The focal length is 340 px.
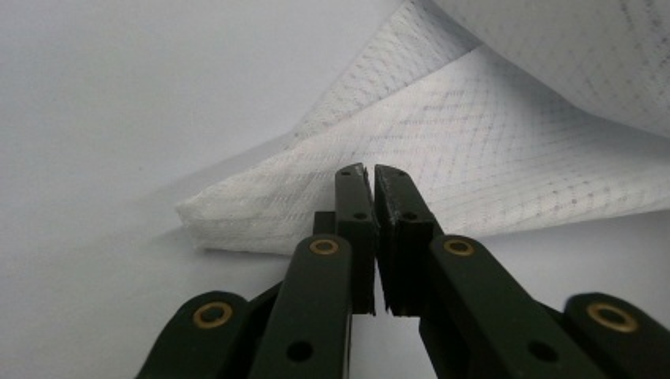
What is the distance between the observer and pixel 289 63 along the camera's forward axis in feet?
0.409

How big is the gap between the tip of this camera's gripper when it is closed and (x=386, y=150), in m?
0.017

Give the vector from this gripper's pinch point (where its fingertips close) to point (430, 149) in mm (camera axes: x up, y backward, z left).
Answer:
(17, -12, -25)

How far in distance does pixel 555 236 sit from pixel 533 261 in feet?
0.073

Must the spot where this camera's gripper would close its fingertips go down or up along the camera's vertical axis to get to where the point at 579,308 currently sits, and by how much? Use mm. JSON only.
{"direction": "down", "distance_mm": 18}

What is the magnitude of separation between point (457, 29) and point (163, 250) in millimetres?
157

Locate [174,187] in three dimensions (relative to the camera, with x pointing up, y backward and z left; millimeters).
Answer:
(1, -97, 46)

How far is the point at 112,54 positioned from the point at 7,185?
4.7 cm

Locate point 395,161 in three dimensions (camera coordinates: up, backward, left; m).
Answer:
(0.009, -0.116, -0.021)

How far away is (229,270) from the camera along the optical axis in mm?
88

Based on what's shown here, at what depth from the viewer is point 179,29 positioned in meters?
0.114

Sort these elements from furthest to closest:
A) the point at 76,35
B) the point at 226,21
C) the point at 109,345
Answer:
the point at 226,21 > the point at 76,35 > the point at 109,345

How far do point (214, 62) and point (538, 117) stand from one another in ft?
0.458

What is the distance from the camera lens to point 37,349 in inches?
3.00

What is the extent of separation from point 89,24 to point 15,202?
0.189ft

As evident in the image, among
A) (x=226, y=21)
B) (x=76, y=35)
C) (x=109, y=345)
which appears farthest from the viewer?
(x=226, y=21)

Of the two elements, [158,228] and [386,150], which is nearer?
[158,228]

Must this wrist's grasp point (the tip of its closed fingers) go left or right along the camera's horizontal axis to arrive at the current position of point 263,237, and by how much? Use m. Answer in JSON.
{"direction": "left", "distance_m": 0.030}

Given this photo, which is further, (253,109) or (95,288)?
(253,109)

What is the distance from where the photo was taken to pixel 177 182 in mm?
98

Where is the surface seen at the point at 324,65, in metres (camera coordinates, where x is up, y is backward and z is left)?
(0.047, -0.130, 0.004)

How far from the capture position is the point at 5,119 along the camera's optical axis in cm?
8.8

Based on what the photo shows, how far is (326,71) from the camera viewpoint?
129 millimetres

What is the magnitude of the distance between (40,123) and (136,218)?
0.036 m

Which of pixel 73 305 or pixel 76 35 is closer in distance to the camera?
pixel 73 305

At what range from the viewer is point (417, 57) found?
5.70 inches

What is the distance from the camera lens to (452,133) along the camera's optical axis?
0.130 meters
